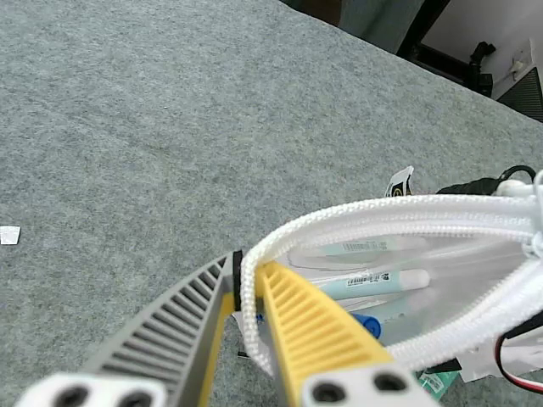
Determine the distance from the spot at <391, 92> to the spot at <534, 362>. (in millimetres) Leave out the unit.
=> 348
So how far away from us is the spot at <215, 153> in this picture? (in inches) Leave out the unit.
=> 14.6
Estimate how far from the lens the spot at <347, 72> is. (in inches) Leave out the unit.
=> 18.7
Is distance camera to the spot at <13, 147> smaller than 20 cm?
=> no
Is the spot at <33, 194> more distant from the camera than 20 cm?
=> yes
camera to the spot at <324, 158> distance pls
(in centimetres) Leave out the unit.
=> 40.1
